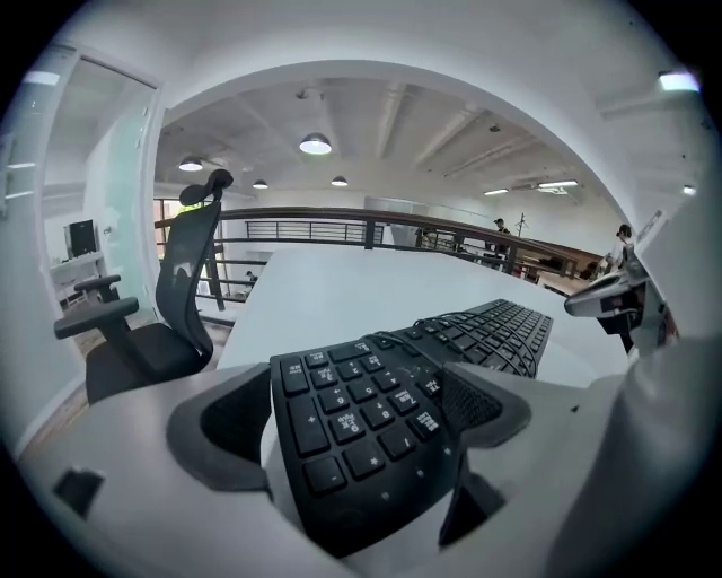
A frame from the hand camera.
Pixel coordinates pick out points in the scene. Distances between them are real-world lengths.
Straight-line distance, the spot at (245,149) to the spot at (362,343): 583.3 centimeters.
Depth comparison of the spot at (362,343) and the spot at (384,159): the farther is the spot at (384,159).
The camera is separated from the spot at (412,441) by 6.9 centimeters.
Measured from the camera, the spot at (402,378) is 9.7 centimeters away.
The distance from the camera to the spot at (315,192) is 553.0 centimeters.
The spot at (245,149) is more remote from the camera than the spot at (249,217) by 227.1 centimeters.
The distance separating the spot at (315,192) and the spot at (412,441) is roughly 664.8 centimeters.
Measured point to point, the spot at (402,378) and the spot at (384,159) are 602.0 centimeters apart.
